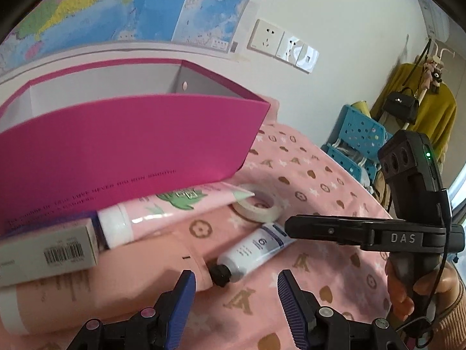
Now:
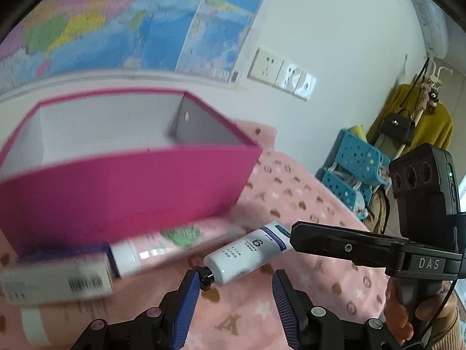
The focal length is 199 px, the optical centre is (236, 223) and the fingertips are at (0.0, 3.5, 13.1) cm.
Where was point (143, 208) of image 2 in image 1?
[137, 168]
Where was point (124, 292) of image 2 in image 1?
[112, 265]
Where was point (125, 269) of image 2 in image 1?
[114, 237]
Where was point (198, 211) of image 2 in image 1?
[199, 175]
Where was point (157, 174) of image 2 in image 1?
[152, 125]
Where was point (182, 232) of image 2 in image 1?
[182, 194]
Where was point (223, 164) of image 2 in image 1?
[228, 118]
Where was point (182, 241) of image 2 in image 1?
[182, 203]
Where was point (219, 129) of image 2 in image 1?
[221, 89]
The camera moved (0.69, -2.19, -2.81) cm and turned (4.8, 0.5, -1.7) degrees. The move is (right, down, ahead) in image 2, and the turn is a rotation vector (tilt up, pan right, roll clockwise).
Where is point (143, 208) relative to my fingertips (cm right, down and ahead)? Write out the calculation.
Same point in image 1: (137, 168)
Lens distortion: too large to triangulate
Depth by eye ≈ 17.9 cm
Right of the camera ≈ -9.1 cm
Down from the camera ≈ -1.5 cm
From the fingertips = (right, down, depth) − fingertips = (-9.1, -1.5, 17.9) − (0.0, 3.5, 13.1) = (-9.1, -5.0, 4.8) cm
If I closed now, would that point be between the fingertips? no
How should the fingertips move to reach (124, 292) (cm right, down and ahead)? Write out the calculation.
Same point in image 1: (112, 265)
Lens distortion: too large to triangulate
Depth by eye ≈ 13.7 cm
Right of the camera ≈ -9.2 cm
Down from the camera ≈ 5.7 cm
From the fingertips = (right, down, depth) − fingertips = (-9.2, 5.7, 13.7) − (0.0, 3.5, 13.1) = (-9.2, 2.2, 0.6) cm
If I closed now, would that point be between the fingertips? no
